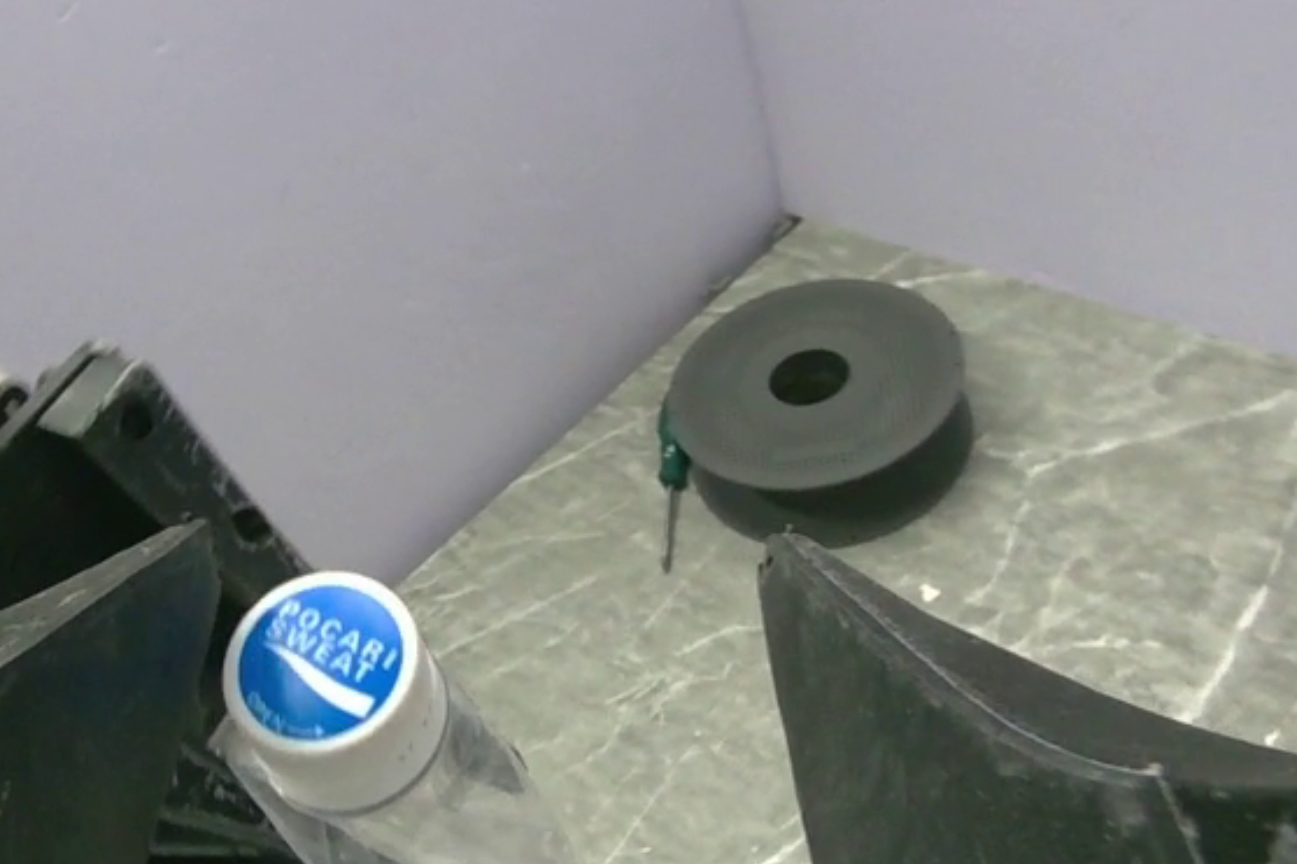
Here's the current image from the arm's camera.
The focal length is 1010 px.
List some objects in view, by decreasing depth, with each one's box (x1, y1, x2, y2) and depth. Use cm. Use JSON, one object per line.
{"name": "green screwdriver", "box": [657, 403, 689, 573], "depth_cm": 75.5}
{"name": "black round spool", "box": [666, 279, 973, 547], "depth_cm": 65.8}

